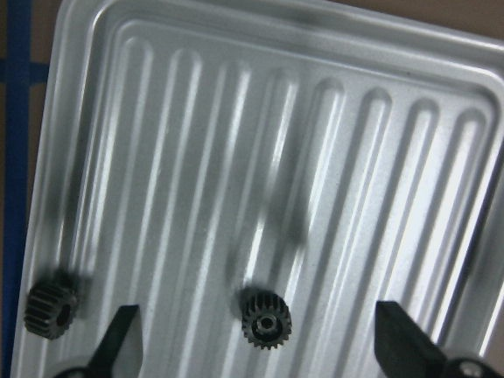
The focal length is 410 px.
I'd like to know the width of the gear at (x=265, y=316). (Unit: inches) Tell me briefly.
Around 0.8 in across.
